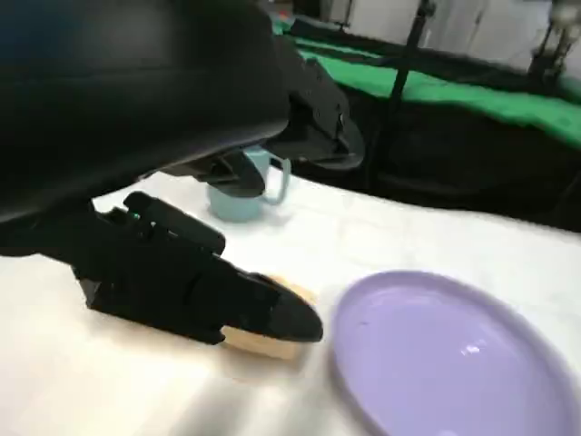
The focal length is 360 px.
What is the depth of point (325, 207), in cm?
52.7
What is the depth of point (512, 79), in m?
0.979
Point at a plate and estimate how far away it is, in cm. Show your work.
Position in the image: (454, 364)
Opposite edges: (330, 353), (556, 353)
Size in pixels = 556 - 330 = 226 px
Actual size ≈ 19.3 cm
Distance = focal length × actual size / size in pixels = 360 × 19.3 / 226 = 30.7 cm
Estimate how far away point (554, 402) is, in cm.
27.2
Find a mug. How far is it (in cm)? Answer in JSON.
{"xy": [236, 209], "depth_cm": 45.5}
